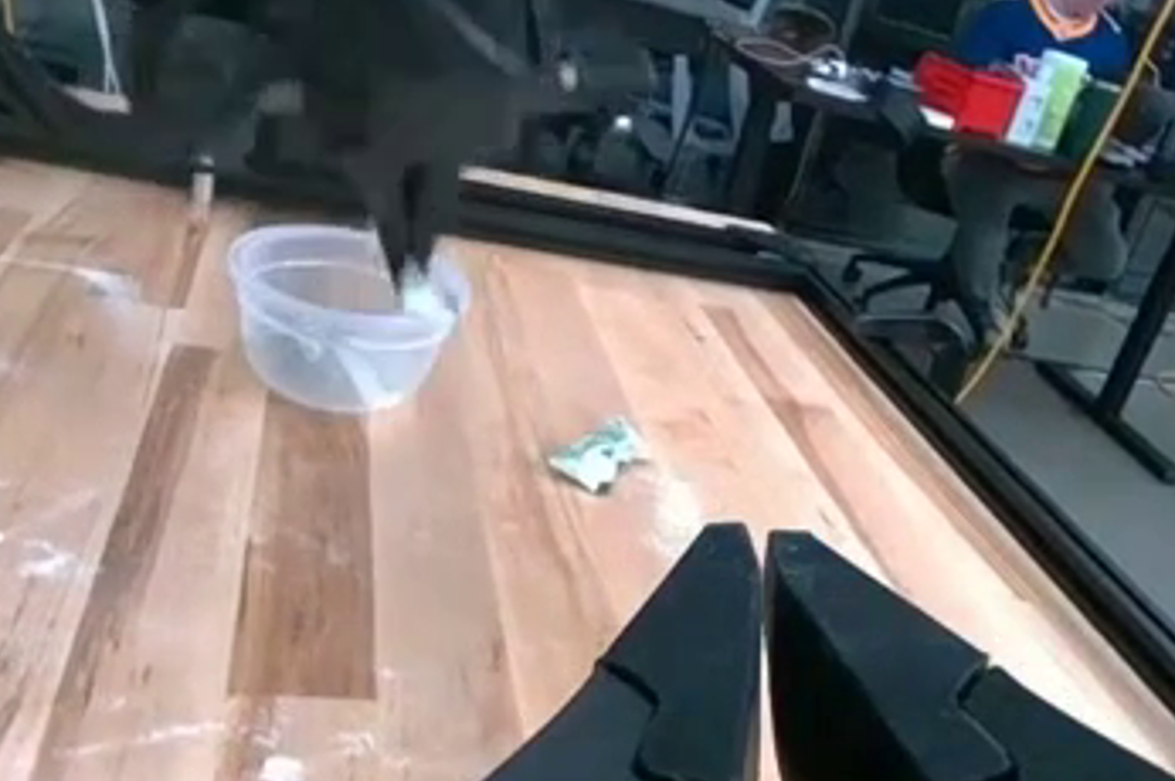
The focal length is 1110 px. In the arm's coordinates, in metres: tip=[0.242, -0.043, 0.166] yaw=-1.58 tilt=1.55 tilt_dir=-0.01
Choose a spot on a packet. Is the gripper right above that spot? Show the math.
Packet: at (599, 456)
Spot straight below the gripper: below the image
Offset right in the image ~ -0.004 m
Offset up in the image ~ 0.350 m
Image right, in the arm's axes = (cos(yaw), sin(yaw)) = (cos(-1.58), sin(-1.58)) = (-0.009, -1.000)
Image up, in the arm's axes = (-sin(yaw), cos(yaw)) = (1.000, -0.009)
Move = offset right * image right + offset up * image up = -0.004 * (-0.009, -1.000) + 0.350 * (1.000, -0.009) = (0.350, 0.001) m
Target = tip + move = (0.242, -0.043) + (0.350, 0.001) = (0.592, -0.042) m
Length of the move = sqrt(0.350**2 + 0.001**2) = 0.350 m
Lined up (within 0.02 m)? 0.350 >= 0.02, so no
